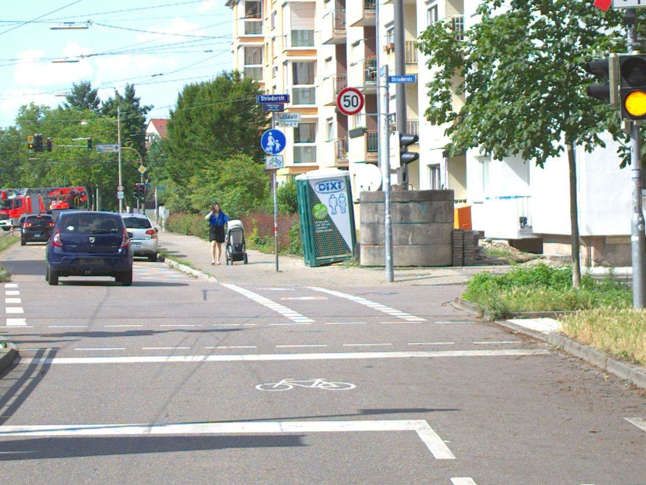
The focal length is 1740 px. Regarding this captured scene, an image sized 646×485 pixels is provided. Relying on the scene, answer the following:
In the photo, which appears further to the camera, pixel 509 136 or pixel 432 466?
pixel 509 136

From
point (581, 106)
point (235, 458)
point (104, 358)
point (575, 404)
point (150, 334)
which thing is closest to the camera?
point (235, 458)

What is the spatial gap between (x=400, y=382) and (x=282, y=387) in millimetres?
1025

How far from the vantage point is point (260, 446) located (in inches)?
426

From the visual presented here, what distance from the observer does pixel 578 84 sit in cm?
2522

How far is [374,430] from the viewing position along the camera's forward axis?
11.6 meters

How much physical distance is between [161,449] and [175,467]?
0.67 m

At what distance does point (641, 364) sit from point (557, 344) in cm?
297

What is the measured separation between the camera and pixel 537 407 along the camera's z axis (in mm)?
12790

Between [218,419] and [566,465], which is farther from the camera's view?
[218,419]

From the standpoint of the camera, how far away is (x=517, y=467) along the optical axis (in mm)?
10021

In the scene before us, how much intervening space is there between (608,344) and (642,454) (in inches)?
237

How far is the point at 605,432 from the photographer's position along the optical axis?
11428 millimetres

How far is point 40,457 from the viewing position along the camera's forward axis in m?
10.4

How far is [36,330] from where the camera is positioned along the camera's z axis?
20957 millimetres

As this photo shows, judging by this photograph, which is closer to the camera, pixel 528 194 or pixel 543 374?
pixel 543 374

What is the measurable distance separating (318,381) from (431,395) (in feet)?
4.39

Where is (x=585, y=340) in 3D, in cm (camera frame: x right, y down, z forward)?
(257, 95, 1715)

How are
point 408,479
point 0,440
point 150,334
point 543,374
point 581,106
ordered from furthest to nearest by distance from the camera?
1. point 581,106
2. point 150,334
3. point 543,374
4. point 0,440
5. point 408,479

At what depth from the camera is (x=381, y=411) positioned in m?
12.6

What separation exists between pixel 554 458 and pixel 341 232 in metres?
31.9

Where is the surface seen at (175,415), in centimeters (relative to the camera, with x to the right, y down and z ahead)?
(-105, 123, 1244)

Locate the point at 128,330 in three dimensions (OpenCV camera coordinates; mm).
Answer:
(-2347, 1058, 20977)
